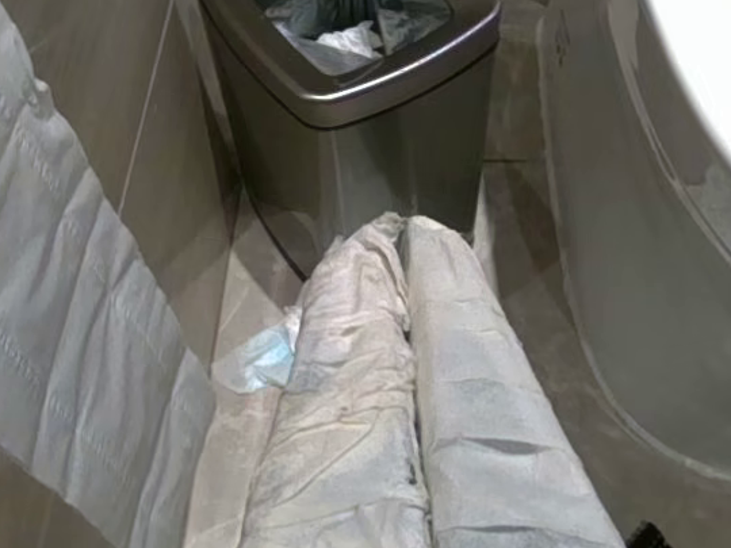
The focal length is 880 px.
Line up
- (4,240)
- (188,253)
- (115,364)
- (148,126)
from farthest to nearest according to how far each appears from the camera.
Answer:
(188,253) > (148,126) > (115,364) > (4,240)

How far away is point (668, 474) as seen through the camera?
2.540 ft

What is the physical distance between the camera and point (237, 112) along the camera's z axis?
73.8 cm

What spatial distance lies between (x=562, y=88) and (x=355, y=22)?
23.6 cm

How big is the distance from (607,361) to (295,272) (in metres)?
0.311

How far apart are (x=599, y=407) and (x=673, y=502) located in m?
0.102

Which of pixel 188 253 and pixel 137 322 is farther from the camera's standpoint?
pixel 188 253

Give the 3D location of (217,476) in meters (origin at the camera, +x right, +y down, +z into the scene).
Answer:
(-0.135, 0.182, 0.772)

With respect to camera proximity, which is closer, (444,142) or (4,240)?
(4,240)

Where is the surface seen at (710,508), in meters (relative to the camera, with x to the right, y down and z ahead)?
(0.292, 0.200, 0.757)

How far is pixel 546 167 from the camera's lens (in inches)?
37.73

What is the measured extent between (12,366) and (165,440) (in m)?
0.158

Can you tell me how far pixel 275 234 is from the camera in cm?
87.3

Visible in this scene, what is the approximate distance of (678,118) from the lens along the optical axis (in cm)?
45.4

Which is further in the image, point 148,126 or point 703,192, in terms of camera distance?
point 148,126

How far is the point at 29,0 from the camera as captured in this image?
442 millimetres

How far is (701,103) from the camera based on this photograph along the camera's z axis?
43.5cm

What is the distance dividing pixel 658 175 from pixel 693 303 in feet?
0.590

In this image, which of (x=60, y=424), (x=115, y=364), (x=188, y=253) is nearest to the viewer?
(x=60, y=424)

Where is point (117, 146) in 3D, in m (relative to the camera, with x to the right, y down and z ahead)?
(-0.168, -0.085, 0.581)

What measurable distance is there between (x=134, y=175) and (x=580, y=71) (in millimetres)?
446

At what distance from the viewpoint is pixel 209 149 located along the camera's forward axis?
812 millimetres

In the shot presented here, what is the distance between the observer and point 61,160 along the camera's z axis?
0.272 meters
